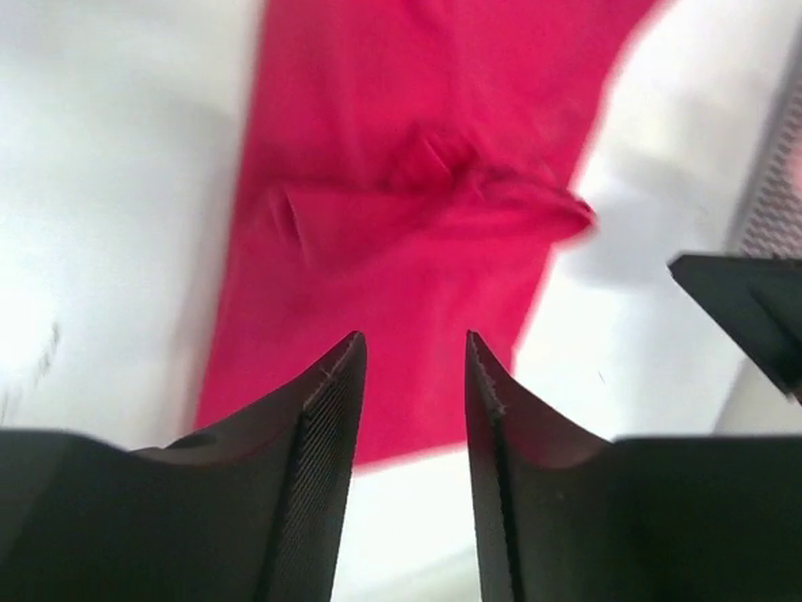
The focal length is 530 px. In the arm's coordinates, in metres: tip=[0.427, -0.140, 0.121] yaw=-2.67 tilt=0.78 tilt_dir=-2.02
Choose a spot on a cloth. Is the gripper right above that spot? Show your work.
Cloth: at (428, 87)
Spot straight below the gripper: (264, 235)
Error right in the picture: about 0.085 m
Error up in the picture: about 0.055 m
Picture right, in the arm's axes = (cos(yaw), sin(yaw)) = (cos(-2.67), sin(-2.67)) = (-0.891, -0.454)
Picture up, in the arm's axes = (-sin(yaw), cos(yaw)) = (0.454, -0.891)
Move = error right * picture right + error up * picture up = 0.085 * (-0.891, -0.454) + 0.055 * (0.454, -0.891) = (-0.051, -0.088) m
Goal = tip + move = (0.427, -0.140) + (-0.051, -0.088) = (0.376, -0.228) m
Distance to move = sqrt((-0.051)^2 + (-0.088)^2) = 0.102 m
Lined up (within 0.02 m)? 0.102 >= 0.02, so no
